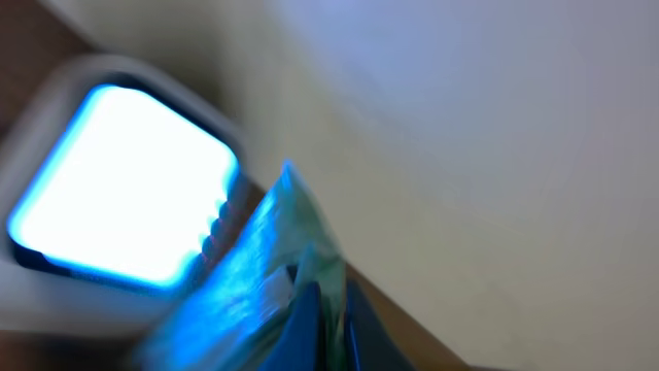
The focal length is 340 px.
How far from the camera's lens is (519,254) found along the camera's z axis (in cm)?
29.4

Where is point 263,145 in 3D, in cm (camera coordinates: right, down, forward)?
(-4.8, -2.9, 25.6)

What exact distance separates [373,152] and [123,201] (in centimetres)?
15.2

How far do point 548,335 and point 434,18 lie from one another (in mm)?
447

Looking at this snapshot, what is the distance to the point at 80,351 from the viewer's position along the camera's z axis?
0.600 feet

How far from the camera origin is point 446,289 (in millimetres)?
383

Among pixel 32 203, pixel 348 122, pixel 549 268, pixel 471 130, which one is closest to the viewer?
pixel 32 203

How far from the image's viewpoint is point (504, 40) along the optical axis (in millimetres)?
152

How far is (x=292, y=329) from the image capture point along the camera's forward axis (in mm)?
68

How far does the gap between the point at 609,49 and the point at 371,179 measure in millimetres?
152

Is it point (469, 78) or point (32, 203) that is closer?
point (32, 203)

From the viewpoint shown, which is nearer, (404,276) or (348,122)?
(348,122)

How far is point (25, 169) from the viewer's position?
0.116 metres

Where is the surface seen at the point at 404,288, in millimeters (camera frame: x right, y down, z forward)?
(93, 124, 399)

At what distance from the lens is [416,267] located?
1.153 ft

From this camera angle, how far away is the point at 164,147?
0.149 m

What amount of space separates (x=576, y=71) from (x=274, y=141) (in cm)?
18.3

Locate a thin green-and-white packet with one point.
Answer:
(270, 270)
